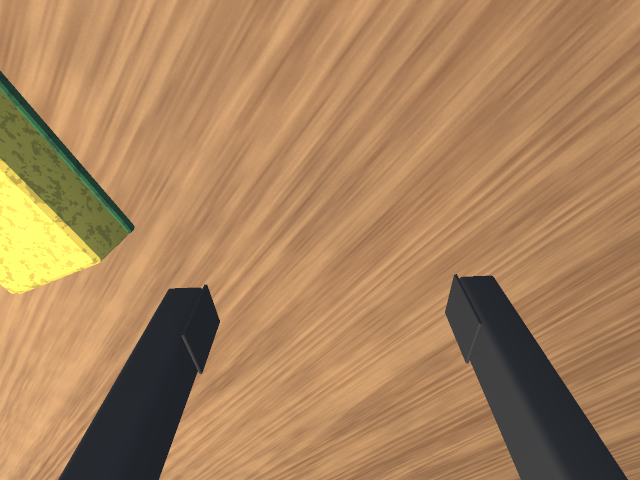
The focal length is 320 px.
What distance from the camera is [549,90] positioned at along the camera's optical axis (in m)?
0.133

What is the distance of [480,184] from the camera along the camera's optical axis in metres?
0.158

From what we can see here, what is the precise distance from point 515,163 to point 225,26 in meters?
0.143

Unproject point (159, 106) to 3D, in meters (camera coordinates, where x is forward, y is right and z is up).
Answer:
(0.145, -0.072, 0.060)

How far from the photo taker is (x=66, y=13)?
0.419 feet

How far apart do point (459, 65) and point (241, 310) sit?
0.183m

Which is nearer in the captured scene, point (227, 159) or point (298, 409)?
point (227, 159)

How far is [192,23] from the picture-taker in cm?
12.7

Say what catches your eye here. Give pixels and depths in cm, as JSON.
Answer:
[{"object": "sponge", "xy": [1, 179], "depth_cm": 13.1}]

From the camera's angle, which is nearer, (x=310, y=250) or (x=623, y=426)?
(x=310, y=250)

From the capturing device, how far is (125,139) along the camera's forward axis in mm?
154

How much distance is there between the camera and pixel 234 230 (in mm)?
179

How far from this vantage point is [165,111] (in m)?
0.146

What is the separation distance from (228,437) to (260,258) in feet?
0.721

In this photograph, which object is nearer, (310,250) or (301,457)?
(310,250)

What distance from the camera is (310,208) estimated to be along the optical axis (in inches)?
6.67

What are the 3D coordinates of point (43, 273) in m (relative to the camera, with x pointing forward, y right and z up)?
(0.157, -0.132, -0.016)

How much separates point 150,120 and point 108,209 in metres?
0.054
